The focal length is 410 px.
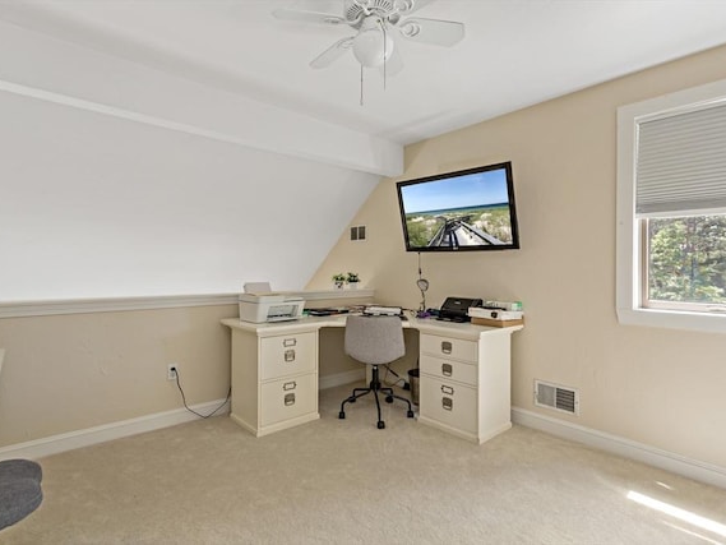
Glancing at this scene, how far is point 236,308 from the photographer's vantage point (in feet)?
11.2

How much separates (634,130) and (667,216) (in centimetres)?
56

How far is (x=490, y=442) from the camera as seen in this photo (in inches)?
108

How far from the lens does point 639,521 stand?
192 cm

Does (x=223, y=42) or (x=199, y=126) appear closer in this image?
(x=223, y=42)

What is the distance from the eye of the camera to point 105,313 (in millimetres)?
2781

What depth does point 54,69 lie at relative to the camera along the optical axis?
2.15m

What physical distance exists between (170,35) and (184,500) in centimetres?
238

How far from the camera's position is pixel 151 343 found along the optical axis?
297 centimetres

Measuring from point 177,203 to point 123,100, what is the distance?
1103 mm

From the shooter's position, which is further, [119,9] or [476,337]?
[476,337]

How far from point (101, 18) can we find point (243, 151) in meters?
1.45

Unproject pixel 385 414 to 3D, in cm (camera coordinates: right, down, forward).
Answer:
(18, 113, 326)

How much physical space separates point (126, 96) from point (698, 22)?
3049 millimetres

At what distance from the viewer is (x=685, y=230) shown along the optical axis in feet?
8.01

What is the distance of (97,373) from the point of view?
2.74 metres

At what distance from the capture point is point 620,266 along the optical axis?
2573 millimetres

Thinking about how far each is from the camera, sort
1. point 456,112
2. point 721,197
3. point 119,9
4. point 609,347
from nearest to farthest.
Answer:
point 119,9, point 721,197, point 609,347, point 456,112

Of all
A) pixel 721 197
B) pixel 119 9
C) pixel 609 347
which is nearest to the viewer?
pixel 119 9

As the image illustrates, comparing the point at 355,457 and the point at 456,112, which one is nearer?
the point at 355,457

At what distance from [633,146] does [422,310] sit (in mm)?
1926

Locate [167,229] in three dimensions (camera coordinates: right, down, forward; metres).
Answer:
(-1.68, -0.37, 3.50)

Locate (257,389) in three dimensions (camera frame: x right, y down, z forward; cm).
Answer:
(-75, 83, 286)
